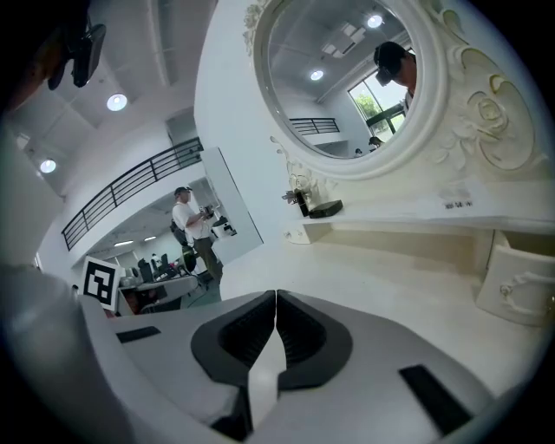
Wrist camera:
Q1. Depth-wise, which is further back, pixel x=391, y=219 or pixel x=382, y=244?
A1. Pixel x=382, y=244.

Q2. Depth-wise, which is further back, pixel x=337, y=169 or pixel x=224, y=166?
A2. Pixel x=224, y=166.

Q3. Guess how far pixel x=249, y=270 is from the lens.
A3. 43.4 cm.

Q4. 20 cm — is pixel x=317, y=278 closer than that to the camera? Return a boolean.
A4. False

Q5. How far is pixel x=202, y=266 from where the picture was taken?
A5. 247.0 cm.

